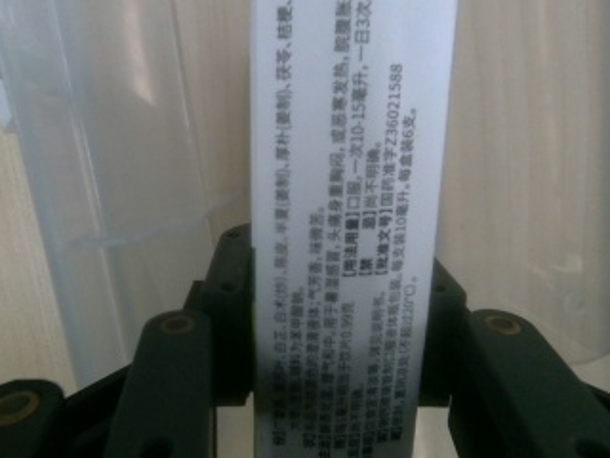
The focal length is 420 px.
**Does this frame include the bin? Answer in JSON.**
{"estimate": true}

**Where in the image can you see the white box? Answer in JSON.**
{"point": [349, 191]}

